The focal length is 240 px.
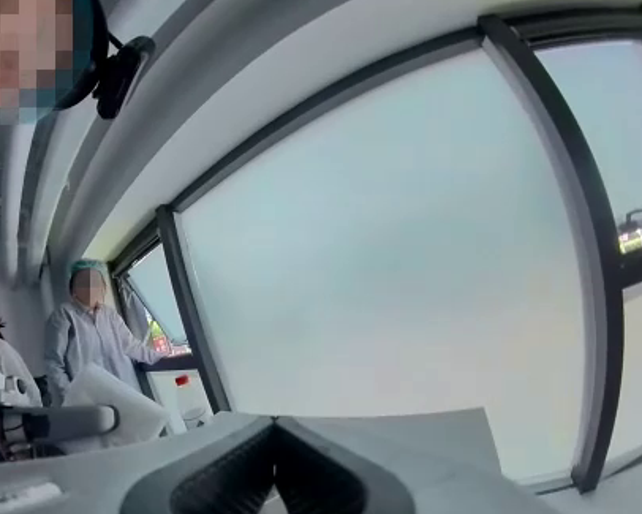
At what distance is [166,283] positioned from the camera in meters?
1.326

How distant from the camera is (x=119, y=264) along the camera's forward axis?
1.403 meters

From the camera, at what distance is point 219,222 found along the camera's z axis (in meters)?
1.113

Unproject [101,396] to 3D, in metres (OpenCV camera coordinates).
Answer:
(-0.213, 0.133, 0.148)

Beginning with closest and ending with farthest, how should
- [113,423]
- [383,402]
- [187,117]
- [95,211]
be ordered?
[113,423] → [187,117] → [383,402] → [95,211]

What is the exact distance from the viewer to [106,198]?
950 millimetres

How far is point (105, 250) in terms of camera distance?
4.058ft

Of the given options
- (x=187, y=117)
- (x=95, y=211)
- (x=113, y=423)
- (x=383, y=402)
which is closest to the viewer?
(x=113, y=423)

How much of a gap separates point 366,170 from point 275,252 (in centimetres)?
47.4

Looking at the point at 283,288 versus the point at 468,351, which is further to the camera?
the point at 283,288

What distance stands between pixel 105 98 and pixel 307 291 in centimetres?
84.9

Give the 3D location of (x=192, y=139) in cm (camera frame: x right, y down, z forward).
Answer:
(-47.4, -47.1, 81.0)

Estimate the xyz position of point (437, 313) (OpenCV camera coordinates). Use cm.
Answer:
(39.2, 17.8, 76.5)

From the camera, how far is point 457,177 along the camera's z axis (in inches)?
29.54

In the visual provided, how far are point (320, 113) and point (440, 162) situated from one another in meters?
0.477

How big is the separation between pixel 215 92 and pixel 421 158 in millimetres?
696

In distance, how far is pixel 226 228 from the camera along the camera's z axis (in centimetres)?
109.5

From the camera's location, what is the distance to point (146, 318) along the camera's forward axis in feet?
5.044

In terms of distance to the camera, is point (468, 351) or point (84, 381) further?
point (468, 351)

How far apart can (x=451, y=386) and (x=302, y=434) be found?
2.908ft

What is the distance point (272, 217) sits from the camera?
3.278 ft

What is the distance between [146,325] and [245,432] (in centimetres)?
202.7
